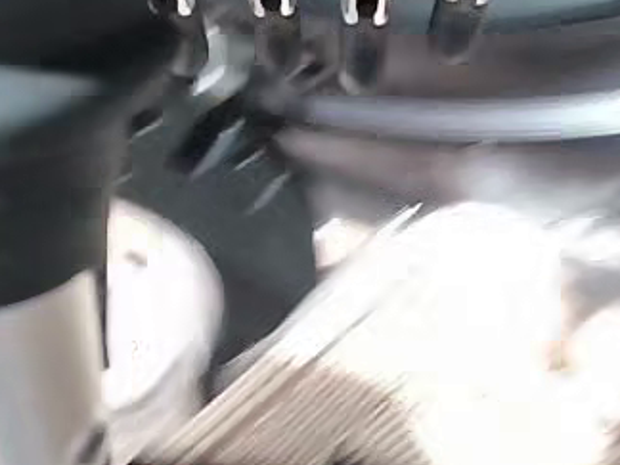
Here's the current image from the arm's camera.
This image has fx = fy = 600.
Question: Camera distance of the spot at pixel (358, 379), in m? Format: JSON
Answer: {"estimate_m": 0.298}

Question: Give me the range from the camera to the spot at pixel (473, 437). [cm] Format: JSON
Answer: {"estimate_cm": 27.3}

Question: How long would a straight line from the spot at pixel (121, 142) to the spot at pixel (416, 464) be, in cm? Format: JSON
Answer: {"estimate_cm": 25.3}

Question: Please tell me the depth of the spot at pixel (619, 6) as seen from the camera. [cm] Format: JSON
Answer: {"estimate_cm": 29.2}

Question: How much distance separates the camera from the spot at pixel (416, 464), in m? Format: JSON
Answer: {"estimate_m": 0.282}

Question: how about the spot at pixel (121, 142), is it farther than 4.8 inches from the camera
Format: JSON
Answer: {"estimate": false}

